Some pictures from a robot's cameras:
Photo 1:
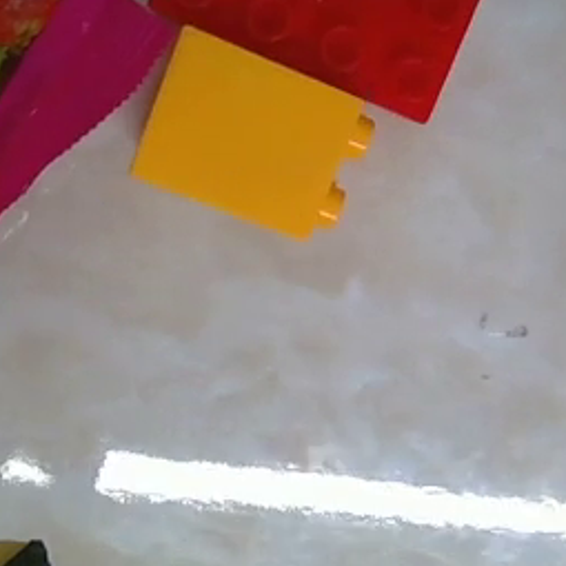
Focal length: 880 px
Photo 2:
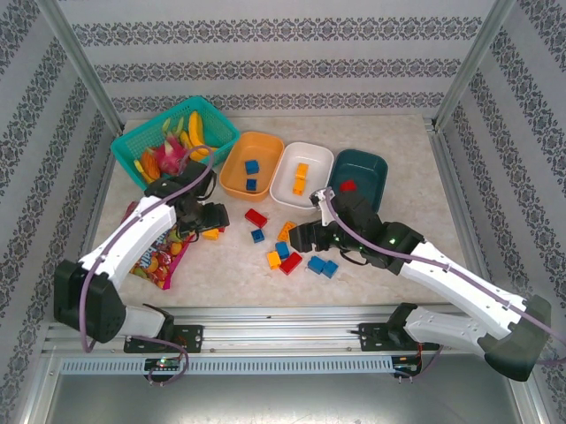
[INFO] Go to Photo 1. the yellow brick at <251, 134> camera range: 0.17 meters
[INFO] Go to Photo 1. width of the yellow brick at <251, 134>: 0.04 meters
